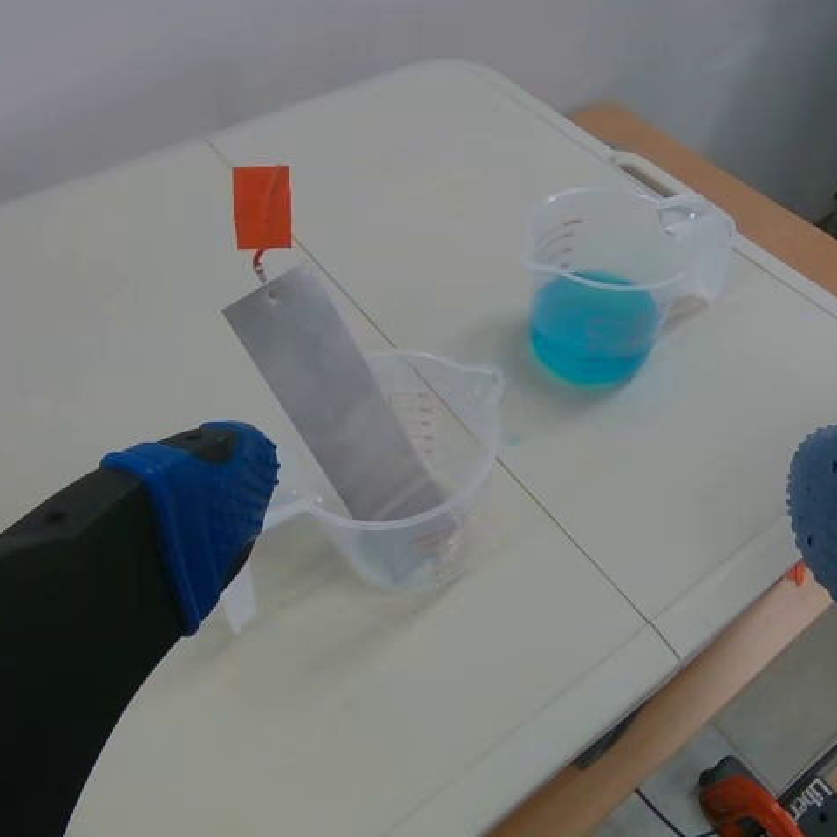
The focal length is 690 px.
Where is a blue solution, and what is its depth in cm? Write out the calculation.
Pixel: (590, 332)
Edges: (532, 322), (651, 345)
Size in pixels = √((651 − 532)² + (345 − 322)²) = 121 px
Real size ≈ 7.3 cm
Distance = focal length × real size ÷ size in pixels = 690 × 7.3 ÷ 121 = 41.6 cm
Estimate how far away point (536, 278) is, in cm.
38.4
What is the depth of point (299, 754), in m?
0.29
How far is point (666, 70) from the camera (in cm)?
109.0
